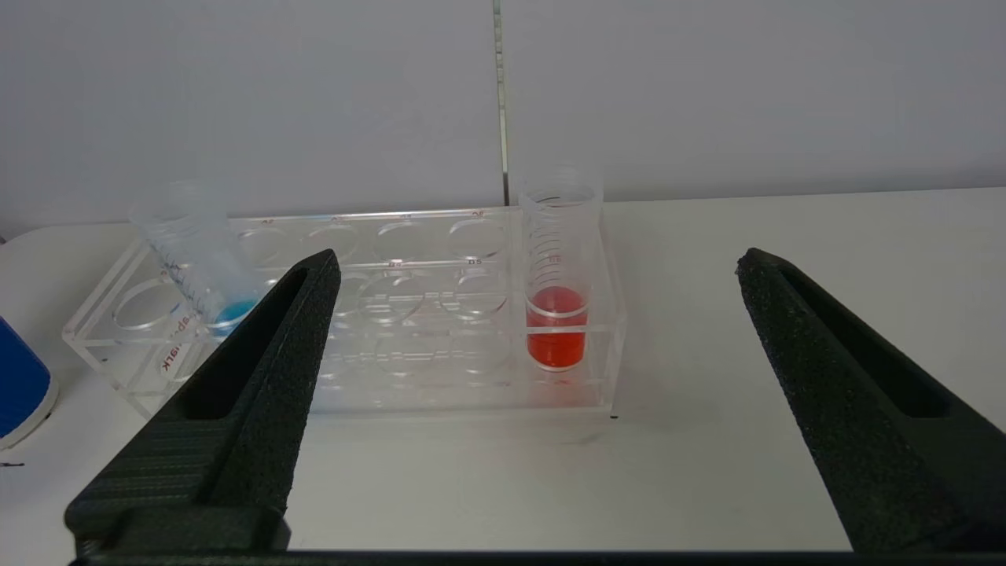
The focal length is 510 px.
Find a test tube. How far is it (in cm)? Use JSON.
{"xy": [225, 284], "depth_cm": 22.5}
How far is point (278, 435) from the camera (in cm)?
8.5
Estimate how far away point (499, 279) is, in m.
0.313
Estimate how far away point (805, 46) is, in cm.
30.9
